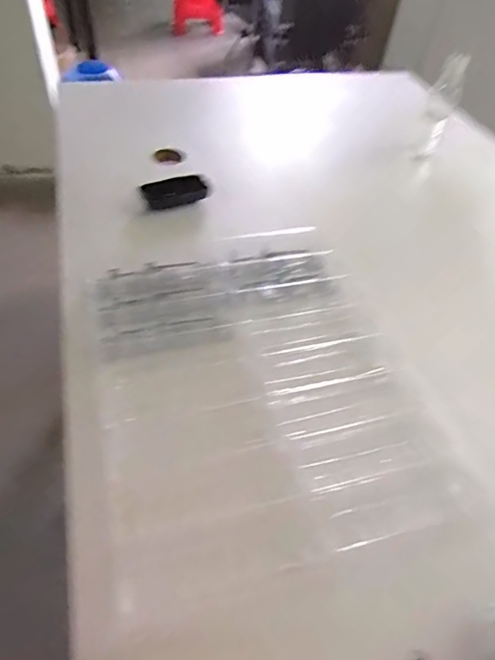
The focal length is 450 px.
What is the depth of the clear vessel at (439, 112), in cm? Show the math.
Endpoints: (458, 52), (423, 158)
Real span: about 21.0 cm
Span in pixels = sqrt((458 - 423)^2 + (158 - 52)^2) = 112 px
Depth = focal length * real span / span in pixels = 450 * 21.0 / 112 = 84.4 cm
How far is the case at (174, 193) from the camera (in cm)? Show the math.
Endpoints: (144, 200), (207, 185)
Real span: about 10.6 cm
Span in pixels = sqrt((207 - 144)^2 + (200 - 185)^2) = 65 px
Depth = focal length * real span / span in pixels = 450 * 10.6 / 65 = 73.4 cm
